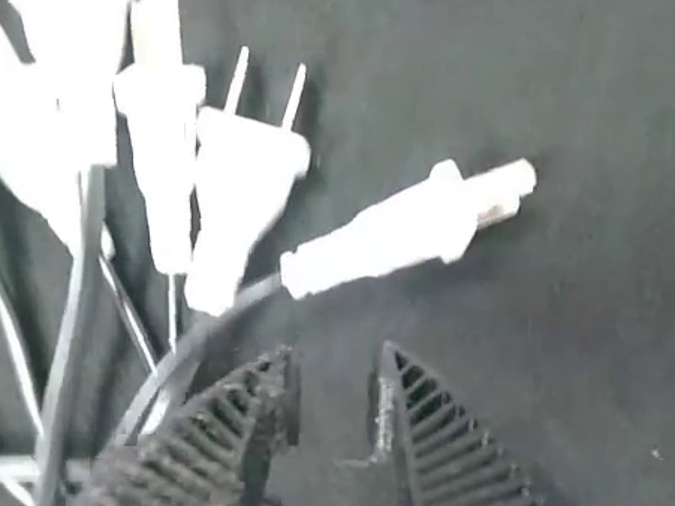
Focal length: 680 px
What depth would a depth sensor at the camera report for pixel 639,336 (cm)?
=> about 15.4 cm
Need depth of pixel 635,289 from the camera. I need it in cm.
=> about 15.3 cm
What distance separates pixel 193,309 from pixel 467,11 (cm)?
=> about 9.1 cm
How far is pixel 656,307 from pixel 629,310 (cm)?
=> about 0.6 cm
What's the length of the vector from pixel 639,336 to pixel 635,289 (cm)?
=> about 1.1 cm
